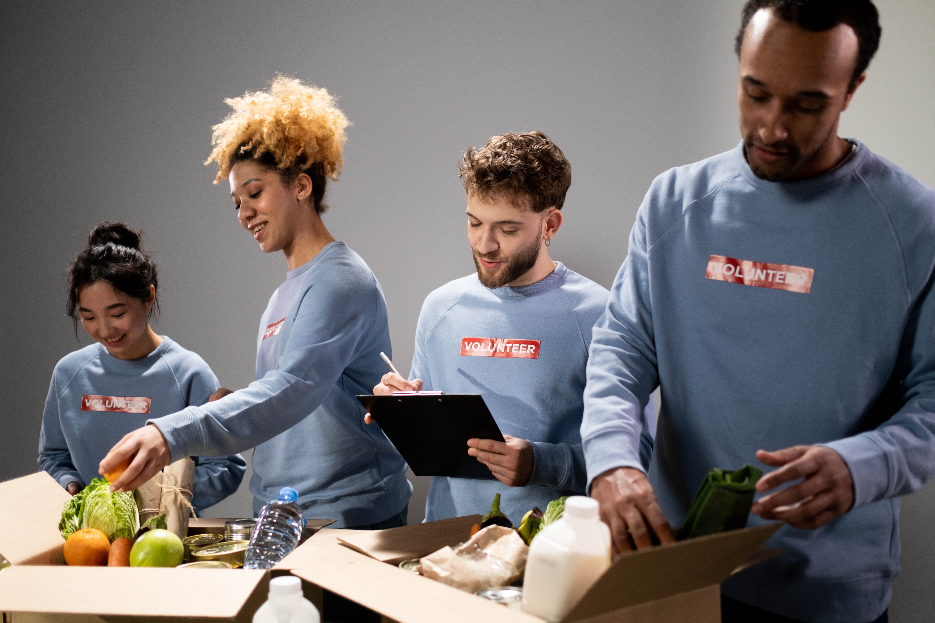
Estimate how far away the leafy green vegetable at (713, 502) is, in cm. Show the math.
Endpoints: (676, 539), (761, 470)
Actual size: about 14.0 cm
Apparent size = sqrt((761 - 676)^2 + (539 - 470)^2) = 109 px
Focal length: about 690 px
Depth = focal length * actual size / apparent size = 690 * 14.0 / 109 = 88.6 cm
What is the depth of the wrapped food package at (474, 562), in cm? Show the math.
Endpoints: (424, 576), (516, 531)
Actual size: about 15.4 cm
Apparent size = sqrt((516 - 424)^2 + (576 - 531)^2) = 102 px
Depth = focal length * actual size / apparent size = 690 * 15.4 / 102 = 104.2 cm
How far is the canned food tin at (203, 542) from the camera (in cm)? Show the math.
Endpoints: (184, 559), (222, 535)
Actual size: about 9.5 cm
Apparent size = sqrt((222 - 184)^2 + (559 - 535)^2) = 45 px
Depth = focal length * actual size / apparent size = 690 * 9.5 / 45 = 145.7 cm
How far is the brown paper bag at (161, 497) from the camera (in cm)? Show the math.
Endpoints: (180, 459), (180, 538)
Actual size: about 16.7 cm
Apparent size = 538 - 459 = 79 px
Depth = focal length * actual size / apparent size = 690 * 16.7 / 79 = 145.9 cm
